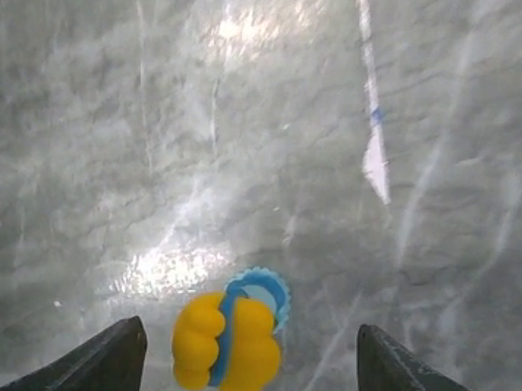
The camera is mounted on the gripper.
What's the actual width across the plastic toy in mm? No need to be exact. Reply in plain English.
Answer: My estimate is 27 millimeters.
